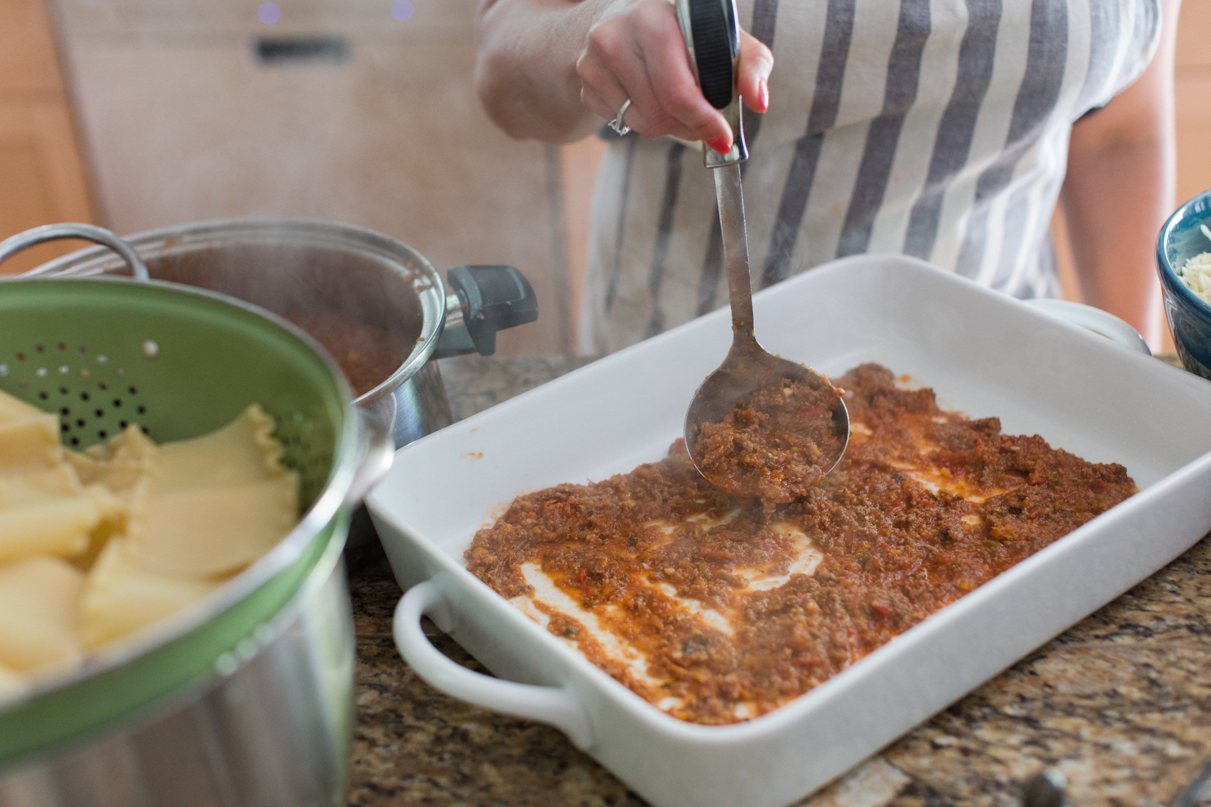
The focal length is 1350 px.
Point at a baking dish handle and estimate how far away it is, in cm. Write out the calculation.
Position in the image: (478, 683)
Opposite edges: (396, 617), (592, 743)
Span in the image = √((592 - 396)² + (743 - 617)²) = 233 px
Real span ≈ 10.0 cm
Distance from the camera = focal length × real span / span in the image = 1350 × 10.0 / 233 = 57.9 cm
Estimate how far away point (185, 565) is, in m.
0.506
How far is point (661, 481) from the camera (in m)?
0.764
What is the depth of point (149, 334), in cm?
57.7
